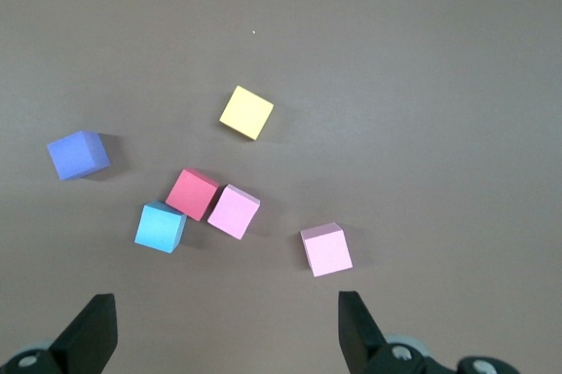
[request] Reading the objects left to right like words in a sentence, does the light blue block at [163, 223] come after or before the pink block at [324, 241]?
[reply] Before.
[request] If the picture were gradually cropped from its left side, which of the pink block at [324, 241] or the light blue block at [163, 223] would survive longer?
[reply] The pink block.
